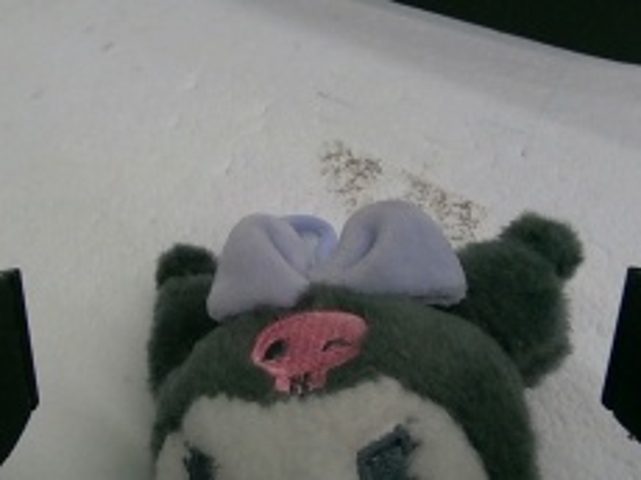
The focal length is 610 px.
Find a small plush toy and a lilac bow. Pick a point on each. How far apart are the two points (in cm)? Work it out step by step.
Small plush toy: at (349, 350), depth ≈ 9.1 cm
Lilac bow: at (285, 255), depth ≈ 11.4 cm
Offset across the image ≈ 1.7 cm
Depth offset = 11.4 − 9.1 = 2.3 cm
Total distance = √(offset across the image² + depth offset²) = √(1.7² + 2.3²) = 2.9 cm
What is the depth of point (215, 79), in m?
0.21
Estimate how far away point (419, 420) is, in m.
0.08
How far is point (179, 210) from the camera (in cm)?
17.7
